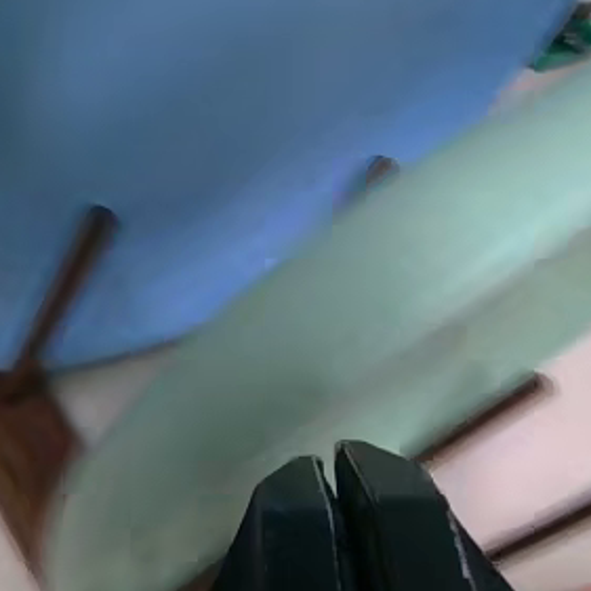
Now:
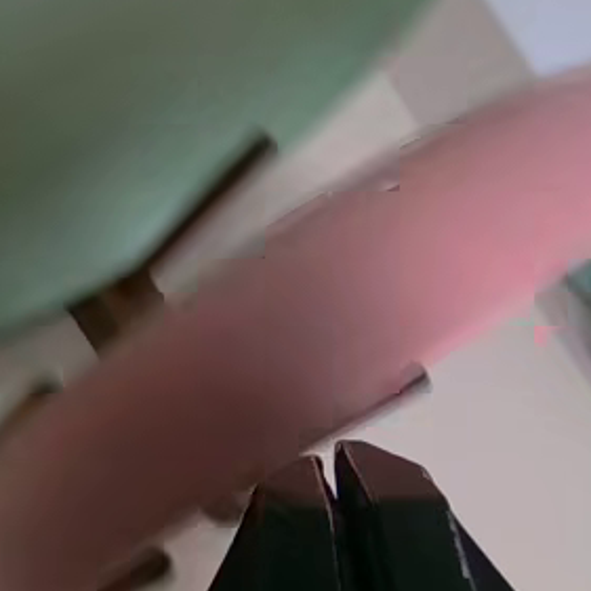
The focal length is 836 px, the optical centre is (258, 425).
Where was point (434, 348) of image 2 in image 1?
moved
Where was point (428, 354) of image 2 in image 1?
moved
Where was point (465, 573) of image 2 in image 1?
on the gripper
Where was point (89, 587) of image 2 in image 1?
on the gripper
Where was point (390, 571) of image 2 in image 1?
on the gripper
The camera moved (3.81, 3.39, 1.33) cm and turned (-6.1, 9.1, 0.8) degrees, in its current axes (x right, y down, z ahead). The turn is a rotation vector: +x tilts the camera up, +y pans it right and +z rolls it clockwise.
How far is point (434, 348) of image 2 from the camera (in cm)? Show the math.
Match in image 1: it moved, so can't triangulate
Depth ≈ 8.3 cm
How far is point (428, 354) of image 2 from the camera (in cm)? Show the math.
Match in image 1: it moved, so can't triangulate
Depth ≈ 8.4 cm
